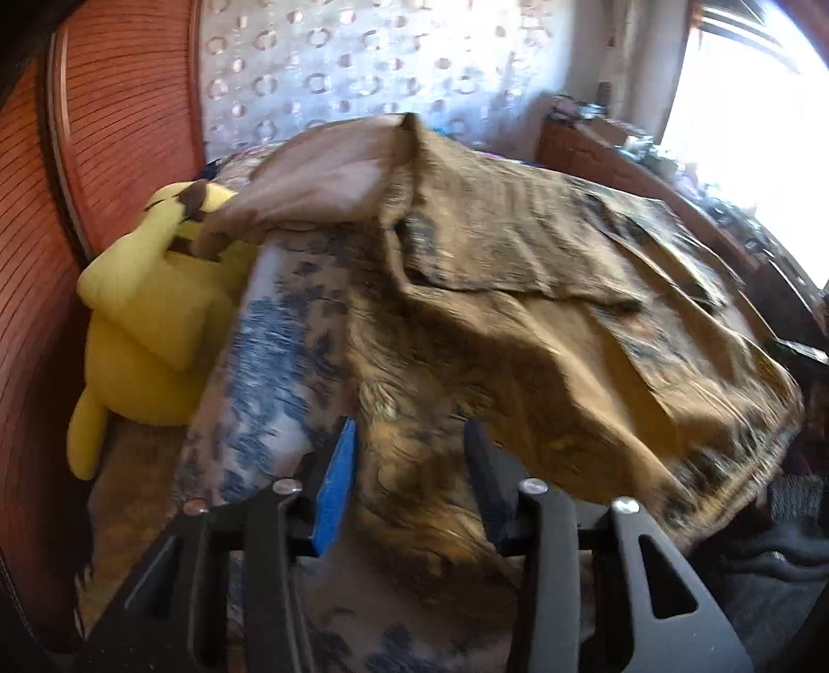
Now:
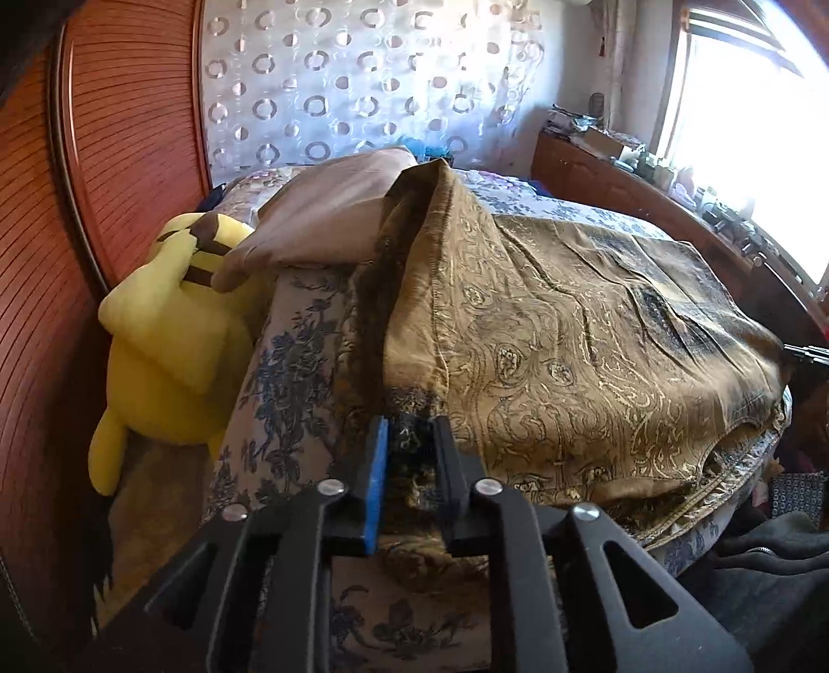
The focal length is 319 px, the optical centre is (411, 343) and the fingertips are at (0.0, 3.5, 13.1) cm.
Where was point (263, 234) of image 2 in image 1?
[249, 193]
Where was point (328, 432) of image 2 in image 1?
[309, 414]
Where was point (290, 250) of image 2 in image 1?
[277, 209]
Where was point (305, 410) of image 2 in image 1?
[283, 387]
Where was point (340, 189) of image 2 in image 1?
[334, 152]
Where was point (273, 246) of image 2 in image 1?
[258, 205]
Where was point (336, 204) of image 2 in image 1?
[329, 165]
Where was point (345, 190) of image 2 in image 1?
[339, 153]
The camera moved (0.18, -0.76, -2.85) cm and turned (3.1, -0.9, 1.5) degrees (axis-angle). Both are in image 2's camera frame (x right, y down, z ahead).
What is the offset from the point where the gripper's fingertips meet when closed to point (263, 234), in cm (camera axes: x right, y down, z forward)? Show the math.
Same point in image 1: (249, 193)
Lens distortion: too large to triangulate
Estimated depth ~ 23.7 cm
Right of the camera ~ -12.5 cm
Down from the camera ~ -9.1 cm
Offset = (right, down, depth) - fingertips = (-12.5, -9.1, 23.7) - (0.0, 3.5, 13.1) = (-12.5, -12.6, 10.6) cm
Between the fingers? no
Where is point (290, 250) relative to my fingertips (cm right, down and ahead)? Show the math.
Same point in image 1: (277, 209)
Lens distortion: too large to triangulate
Estimated depth ~ 22.4 cm
Right of the camera ~ -9.2 cm
Down from the camera ~ -7.0 cm
Offset = (right, down, depth) - fingertips = (-9.2, -7.0, 22.4) - (0.0, 3.5, 13.1) = (-9.2, -10.5, 9.3) cm
Between the fingers? no
